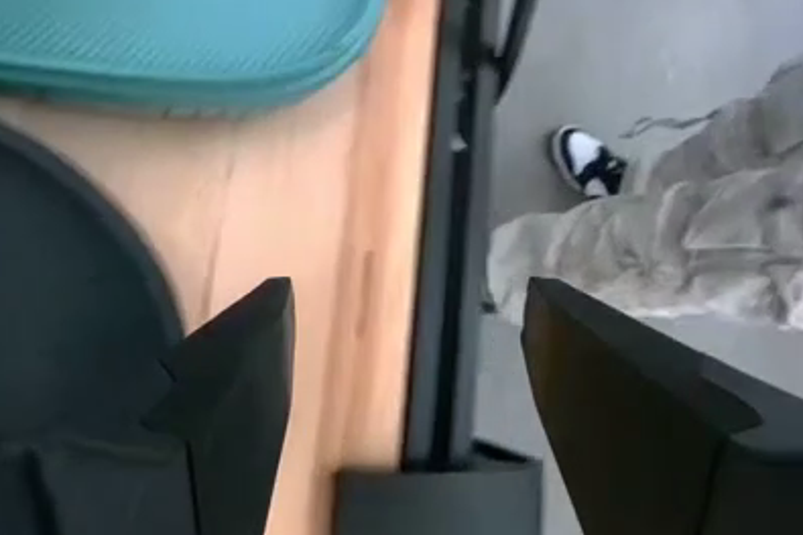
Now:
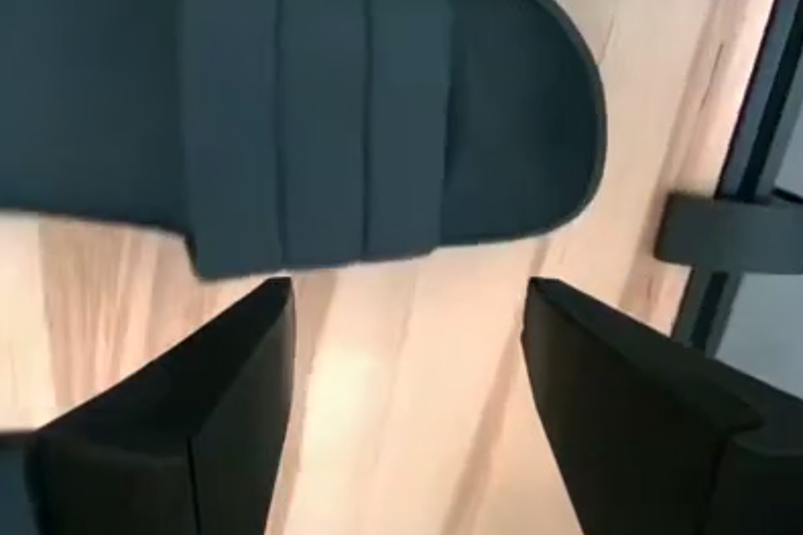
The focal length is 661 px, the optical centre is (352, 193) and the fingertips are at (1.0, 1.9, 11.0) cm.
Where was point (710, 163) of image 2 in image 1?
[384, 422]
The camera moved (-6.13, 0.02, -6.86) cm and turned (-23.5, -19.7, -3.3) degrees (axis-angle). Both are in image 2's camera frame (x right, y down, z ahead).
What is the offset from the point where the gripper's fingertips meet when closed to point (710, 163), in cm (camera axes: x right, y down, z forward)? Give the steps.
Same point in image 1: (384, 422)
Lens distortion: small
With the camera's turn undone = (384, 422) rotated by (23.5, 19.7, 3.3) degrees = (614, 154)
Disparity in x = 614 - 710 = -96 px
Pixels from centre = 614 - 352 = 262 px
Depth = (focal length · move right - pixels from centre · move ahead) / disparity = (661 · (-6.13) - 262 · (-6.86)) / (-96) = (-4051.93 - (-1797.32)) / (-96) = -2254.61 / (-96) = 23.5 cm
Right of the camera = (x - centre x) · depth / focal length = (710 - 352) · 23.5 / 661 = 12.7 cm
Down from the camera = (y - centre y) · depth / focal length = (163 - 193) · 23.5 / 661 = -1.1 cm
From the fingertips = (right, down, depth) - fingertips = (12.7, -1.1, 23.5) - (1.0, 1.9, 11.0) = (11.7, -3.0, 12.5) cm
Between the fingers? no
